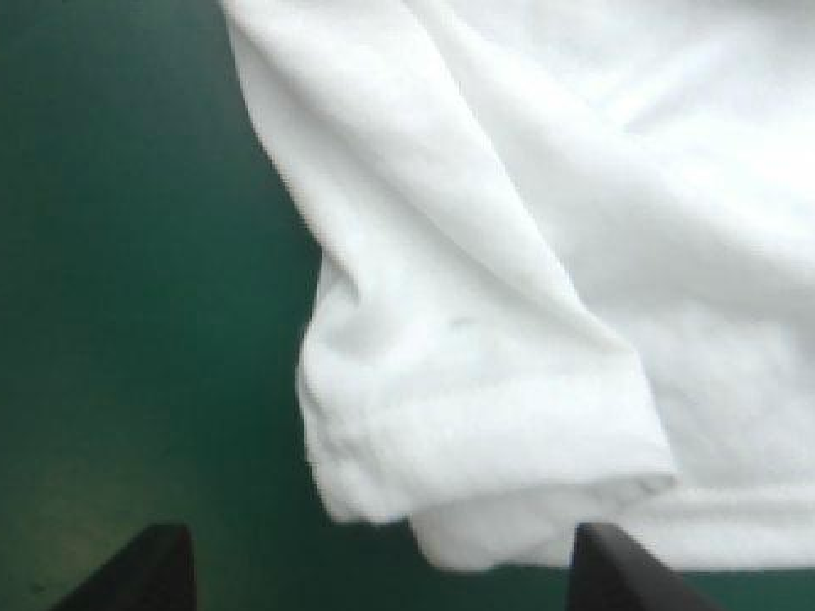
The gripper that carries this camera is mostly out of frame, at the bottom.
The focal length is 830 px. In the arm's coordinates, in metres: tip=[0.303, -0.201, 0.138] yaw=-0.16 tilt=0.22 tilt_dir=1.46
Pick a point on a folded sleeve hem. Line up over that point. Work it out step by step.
Folded sleeve hem: pixel (496, 458)
Where the gripper would land: (389, 500)
Offset right in the picture ≈ 0.020 m
Offset up in the picture ≈ 0.008 m
Picture right, in the arm's axes = (cos(yaw), sin(yaw)) = (cos(-0.16), sin(-0.16)) = (0.987, -0.159)
Picture up, in the arm's axes = (-sin(yaw), cos(yaw)) = (0.159, 0.987)
Move = offset right * picture right + offset up * picture up = 0.020 * (0.987, -0.159) + 0.008 * (0.159, 0.987) = (0.021, 0.005) m
New position = tip + move = (0.303, -0.201) + (0.021, 0.005) = (0.324, -0.196) m
Length of the move = sqrt(0.021^2 + 0.005^2) = 0.022 m
Lined up already (within 0.02 m)? 0.022 >= 0.02, so no
